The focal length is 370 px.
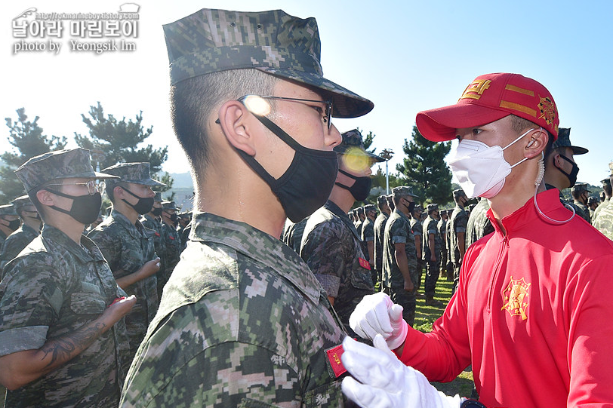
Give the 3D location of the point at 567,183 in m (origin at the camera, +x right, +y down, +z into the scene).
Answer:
(3.55, -0.28, 4.97)

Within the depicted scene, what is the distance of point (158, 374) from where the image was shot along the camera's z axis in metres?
0.93

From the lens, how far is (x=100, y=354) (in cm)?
311

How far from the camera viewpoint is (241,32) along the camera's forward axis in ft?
4.29

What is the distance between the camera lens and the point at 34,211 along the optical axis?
7391mm

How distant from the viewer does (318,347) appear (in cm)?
111

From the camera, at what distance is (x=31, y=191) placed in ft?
11.2

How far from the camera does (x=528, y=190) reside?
2016 mm

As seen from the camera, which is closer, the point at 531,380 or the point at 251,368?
the point at 251,368

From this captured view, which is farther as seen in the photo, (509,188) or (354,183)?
(354,183)

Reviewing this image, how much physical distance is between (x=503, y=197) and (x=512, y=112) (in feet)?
1.56

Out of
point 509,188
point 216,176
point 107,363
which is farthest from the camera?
point 107,363

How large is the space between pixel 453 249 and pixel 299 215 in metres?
9.92

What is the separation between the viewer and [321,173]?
141 cm

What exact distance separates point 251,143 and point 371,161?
124 inches

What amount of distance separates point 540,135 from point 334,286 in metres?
2.05

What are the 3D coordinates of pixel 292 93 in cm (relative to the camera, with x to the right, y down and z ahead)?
(-5, -40, 134)

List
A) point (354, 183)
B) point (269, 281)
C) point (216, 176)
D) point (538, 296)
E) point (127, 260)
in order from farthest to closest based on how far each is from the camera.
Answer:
point (127, 260), point (354, 183), point (538, 296), point (216, 176), point (269, 281)

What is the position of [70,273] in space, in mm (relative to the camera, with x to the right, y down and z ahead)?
(-1932, 569, 3048)

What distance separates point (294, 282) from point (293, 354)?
25 cm

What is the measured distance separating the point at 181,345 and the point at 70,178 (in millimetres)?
3299

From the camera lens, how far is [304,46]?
140 centimetres
